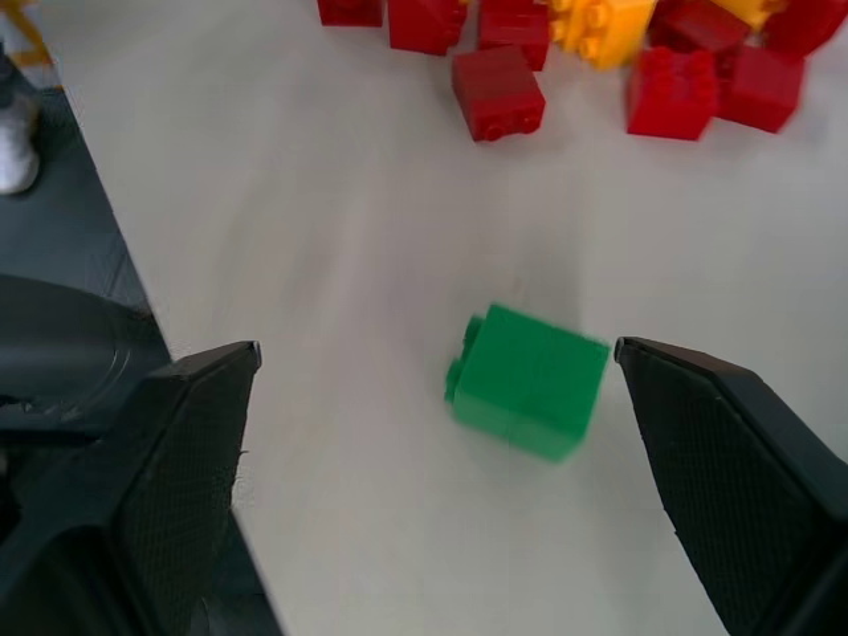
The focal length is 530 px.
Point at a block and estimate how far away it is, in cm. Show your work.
Position in the image: (522, 383)
Edges: (460, 358), (592, 407)
Span in pixels = √((592 - 460)² + (407 - 358)²) = 141 px
Real span ≈ 4.0 cm
Distance from the camera = focal length · real span / span in pixels = 530 · 4.0 / 141 = 15.0 cm
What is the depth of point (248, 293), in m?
0.203
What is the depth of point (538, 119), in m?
0.224
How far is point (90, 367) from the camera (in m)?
0.362
